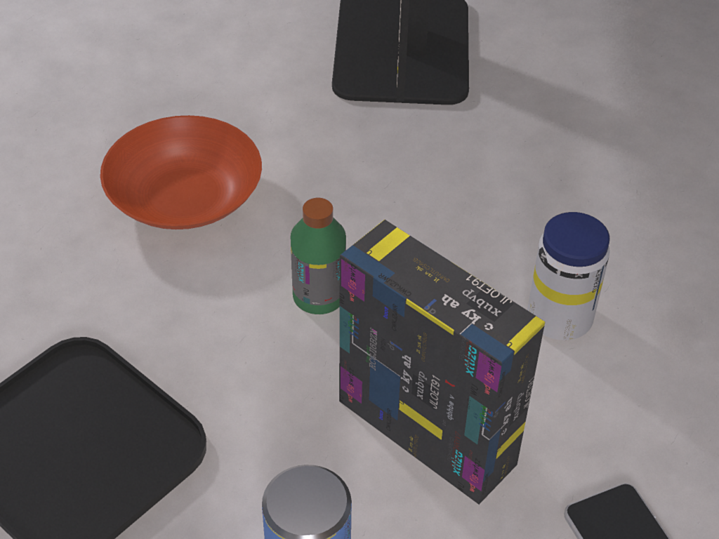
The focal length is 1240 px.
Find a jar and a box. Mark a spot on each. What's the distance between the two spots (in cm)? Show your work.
Jar: pixel (569, 274), depth ≈ 120.0 cm
Box: pixel (435, 358), depth ≈ 105.5 cm
Gap across the image ≈ 15.5 cm
Depth gap = 120.0 − 105.5 = 14.5 cm
Straight-line distance = √(gap across the image² + depth gap²) = √(15.5² + 14.5²) = 21.2 cm
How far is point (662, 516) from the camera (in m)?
1.142
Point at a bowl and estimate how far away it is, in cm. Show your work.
Pixel: (181, 171)
Edge pixels: (100, 172), (260, 172)
Apparent span = 260 − 100 = 160 px
True span ≈ 17.7 cm
Distance from the camera = focal length × true span / apparent span = 1240 × 17.7 / 160 = 137.2 cm
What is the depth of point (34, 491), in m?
1.147
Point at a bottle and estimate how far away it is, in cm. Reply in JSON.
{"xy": [317, 258], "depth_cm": 123.5}
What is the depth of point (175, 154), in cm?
144.5
